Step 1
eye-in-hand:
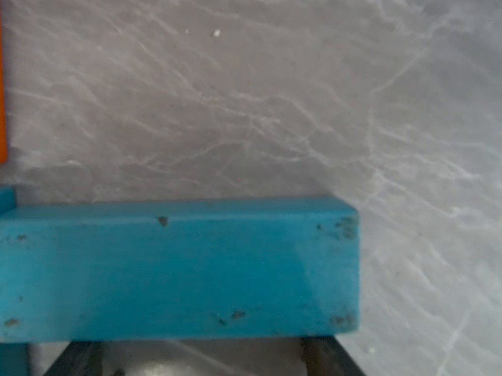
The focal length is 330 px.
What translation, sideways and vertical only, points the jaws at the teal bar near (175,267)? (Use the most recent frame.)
Left 1 centimeter and up 3 centimeters

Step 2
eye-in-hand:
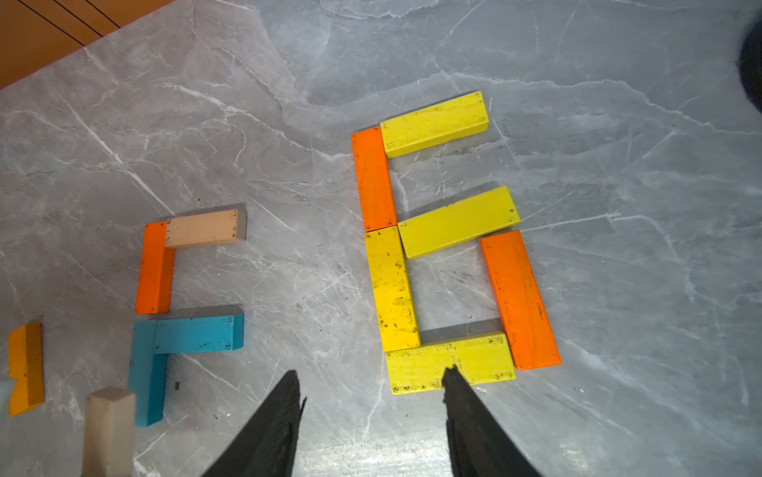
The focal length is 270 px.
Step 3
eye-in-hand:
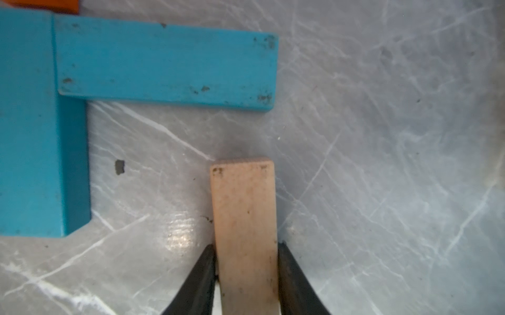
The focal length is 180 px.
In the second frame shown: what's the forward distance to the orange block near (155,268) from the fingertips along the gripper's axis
~17 centimeters

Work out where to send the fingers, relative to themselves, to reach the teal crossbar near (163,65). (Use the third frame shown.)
Left 4 centimeters, up 9 centimeters and forward 2 centimeters

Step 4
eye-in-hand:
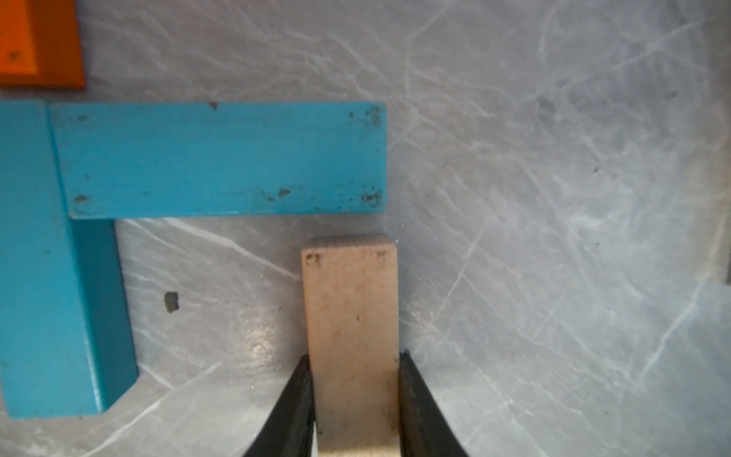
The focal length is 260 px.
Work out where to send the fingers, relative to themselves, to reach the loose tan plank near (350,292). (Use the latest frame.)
Left 0 centimeters, up 4 centimeters and back 0 centimeters

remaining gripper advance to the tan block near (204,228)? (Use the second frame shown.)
~18 centimeters

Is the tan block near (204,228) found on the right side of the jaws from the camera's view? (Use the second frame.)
No

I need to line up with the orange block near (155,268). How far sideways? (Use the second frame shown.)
Left 23 centimeters

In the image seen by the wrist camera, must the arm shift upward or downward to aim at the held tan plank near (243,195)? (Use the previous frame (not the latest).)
Up

